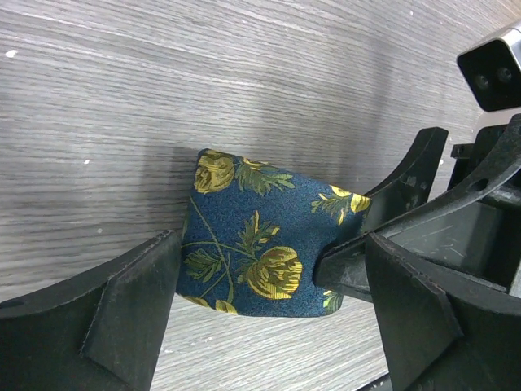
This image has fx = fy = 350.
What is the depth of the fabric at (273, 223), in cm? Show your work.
Real size ≈ 6.2 cm
Opposite edges: (251, 316), (286, 171)
Size in the image = √((286 - 251)² + (316 - 171)²) = 149 px
Distance = focal length × real size / size in the image = 350 × 6.2 / 149 = 14.6 cm
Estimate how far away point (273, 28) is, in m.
0.193
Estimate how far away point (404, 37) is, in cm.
26.5
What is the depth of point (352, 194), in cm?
15.9
